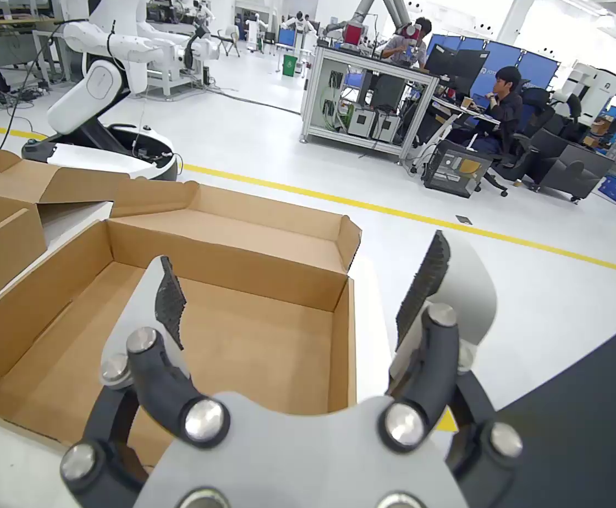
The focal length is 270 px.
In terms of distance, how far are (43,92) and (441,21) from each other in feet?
22.277

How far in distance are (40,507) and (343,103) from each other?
3.264 m

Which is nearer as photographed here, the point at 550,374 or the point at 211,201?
the point at 211,201

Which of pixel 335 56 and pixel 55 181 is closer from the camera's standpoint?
pixel 55 181

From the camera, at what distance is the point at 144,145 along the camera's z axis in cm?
152.8

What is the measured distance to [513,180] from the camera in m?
3.118

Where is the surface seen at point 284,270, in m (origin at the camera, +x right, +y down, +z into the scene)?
(-0.032, 0.021, 0.329)

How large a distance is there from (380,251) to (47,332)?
160.2cm

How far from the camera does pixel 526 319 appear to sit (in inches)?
58.41

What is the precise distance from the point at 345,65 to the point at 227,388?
118.77 inches

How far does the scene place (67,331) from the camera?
274mm

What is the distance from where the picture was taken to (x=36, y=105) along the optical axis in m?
2.328

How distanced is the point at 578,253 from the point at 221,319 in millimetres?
3145

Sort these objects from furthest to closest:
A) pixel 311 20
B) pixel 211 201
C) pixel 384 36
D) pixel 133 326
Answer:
pixel 311 20, pixel 384 36, pixel 211 201, pixel 133 326

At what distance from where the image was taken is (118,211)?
1.122ft

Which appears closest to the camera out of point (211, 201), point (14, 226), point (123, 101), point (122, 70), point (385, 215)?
point (14, 226)

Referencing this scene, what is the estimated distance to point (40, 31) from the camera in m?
2.401

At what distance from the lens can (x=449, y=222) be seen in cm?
215.5

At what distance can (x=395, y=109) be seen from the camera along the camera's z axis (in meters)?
2.975

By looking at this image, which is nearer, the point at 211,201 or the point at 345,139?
the point at 211,201

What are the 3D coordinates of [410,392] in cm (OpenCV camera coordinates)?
(2.5, 3.5, 6.6)

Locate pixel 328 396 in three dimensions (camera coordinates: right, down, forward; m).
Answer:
(0.019, 0.146, 0.273)

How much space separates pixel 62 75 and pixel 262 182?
3255mm
